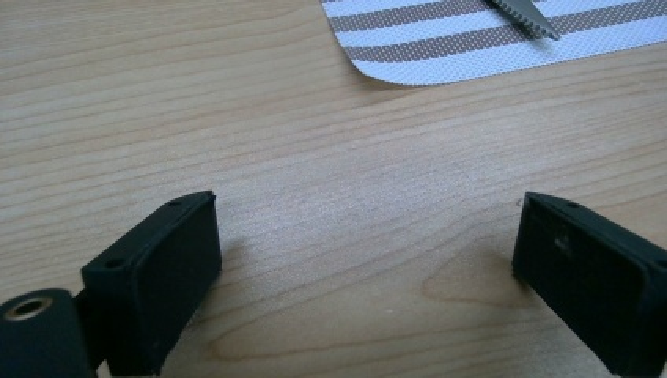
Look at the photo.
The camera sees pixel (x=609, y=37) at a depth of 14 cm.
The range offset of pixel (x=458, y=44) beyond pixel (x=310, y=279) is 4 cm.
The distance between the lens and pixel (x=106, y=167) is 11 cm.
